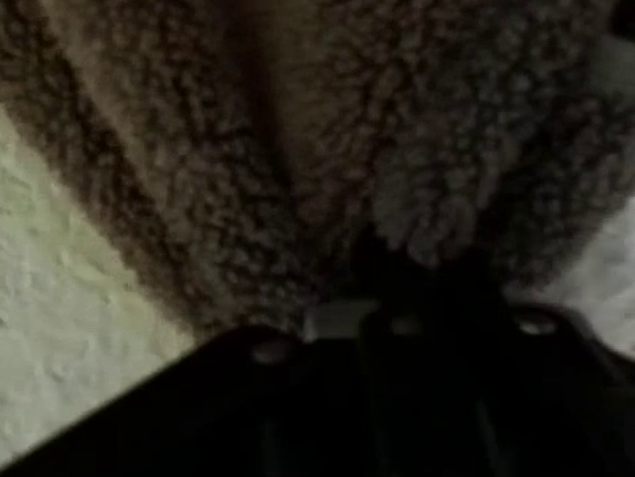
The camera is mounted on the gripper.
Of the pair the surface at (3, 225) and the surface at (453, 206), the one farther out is the surface at (3, 225).
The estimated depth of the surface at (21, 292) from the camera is 195 mm.
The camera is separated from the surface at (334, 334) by 135 mm.
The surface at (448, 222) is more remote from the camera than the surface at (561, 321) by 22 mm.
